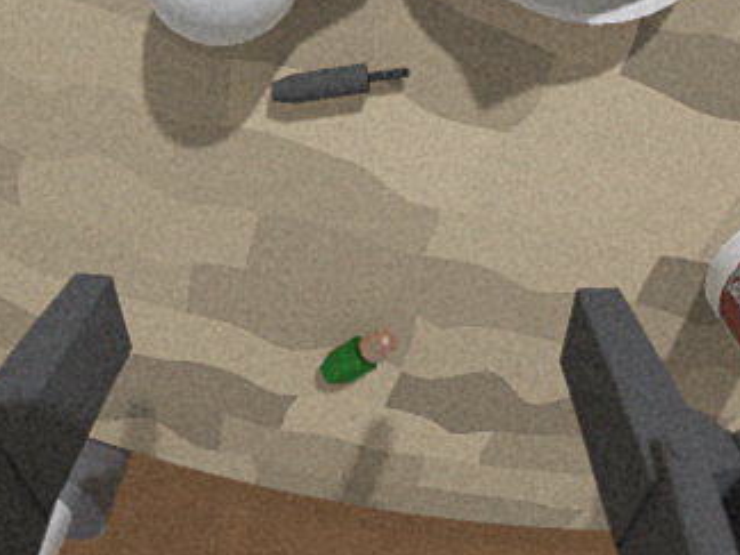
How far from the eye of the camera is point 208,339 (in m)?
0.26

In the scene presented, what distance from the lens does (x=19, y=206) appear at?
0.23m

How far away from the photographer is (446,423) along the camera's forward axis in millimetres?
292

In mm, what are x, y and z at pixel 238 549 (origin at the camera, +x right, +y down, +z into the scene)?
(-395, 830, 1652)

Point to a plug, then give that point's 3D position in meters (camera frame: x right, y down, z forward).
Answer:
(330, 83), at (-0.013, -0.063, 0.185)

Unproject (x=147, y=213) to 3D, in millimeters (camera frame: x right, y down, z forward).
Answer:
(-90, -24, 227)

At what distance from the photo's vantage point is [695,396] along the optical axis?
0.28 m

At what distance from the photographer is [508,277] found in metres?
0.24

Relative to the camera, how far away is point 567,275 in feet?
0.78

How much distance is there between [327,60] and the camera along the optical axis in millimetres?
190

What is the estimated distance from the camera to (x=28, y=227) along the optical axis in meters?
0.23
